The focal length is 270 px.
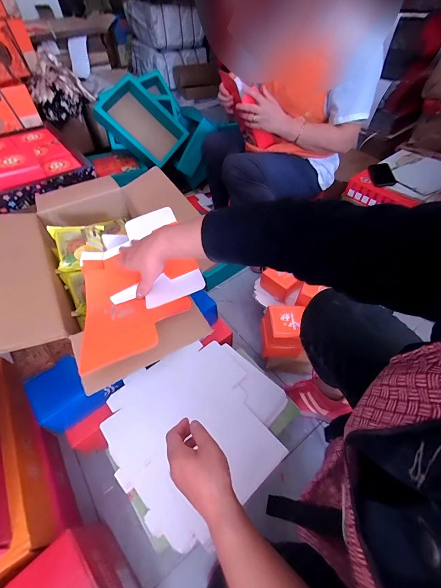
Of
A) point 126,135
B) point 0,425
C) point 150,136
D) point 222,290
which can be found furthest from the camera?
point 150,136

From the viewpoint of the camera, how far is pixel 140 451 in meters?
0.559

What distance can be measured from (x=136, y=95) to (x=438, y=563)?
1.671 m

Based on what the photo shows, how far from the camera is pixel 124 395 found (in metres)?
0.602

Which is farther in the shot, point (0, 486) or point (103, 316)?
point (0, 486)

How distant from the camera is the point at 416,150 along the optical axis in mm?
1199

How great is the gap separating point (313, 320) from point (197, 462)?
0.919 ft

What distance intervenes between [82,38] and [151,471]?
2388 mm

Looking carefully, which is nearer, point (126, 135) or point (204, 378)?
point (204, 378)

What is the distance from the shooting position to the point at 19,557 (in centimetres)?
47.7

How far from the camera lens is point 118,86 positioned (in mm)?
1197

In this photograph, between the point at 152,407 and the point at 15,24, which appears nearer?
the point at 152,407

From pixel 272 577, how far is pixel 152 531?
0.315 meters

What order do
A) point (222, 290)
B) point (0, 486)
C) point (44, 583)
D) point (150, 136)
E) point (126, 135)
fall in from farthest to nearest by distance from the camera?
point (150, 136)
point (126, 135)
point (222, 290)
point (0, 486)
point (44, 583)

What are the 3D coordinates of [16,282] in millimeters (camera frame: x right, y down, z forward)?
(-330, -18, 434)

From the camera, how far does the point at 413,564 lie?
17.1 cm

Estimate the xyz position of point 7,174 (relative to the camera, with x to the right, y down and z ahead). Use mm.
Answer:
(-573, -321, 721)

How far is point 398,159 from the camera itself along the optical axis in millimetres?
1180

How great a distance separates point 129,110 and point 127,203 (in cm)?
95.9

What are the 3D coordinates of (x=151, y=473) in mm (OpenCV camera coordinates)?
(-140, 361, 539)

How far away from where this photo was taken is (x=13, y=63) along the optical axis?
1.113 meters

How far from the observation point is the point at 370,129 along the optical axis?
147.5 centimetres

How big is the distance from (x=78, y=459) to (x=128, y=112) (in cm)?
152.1
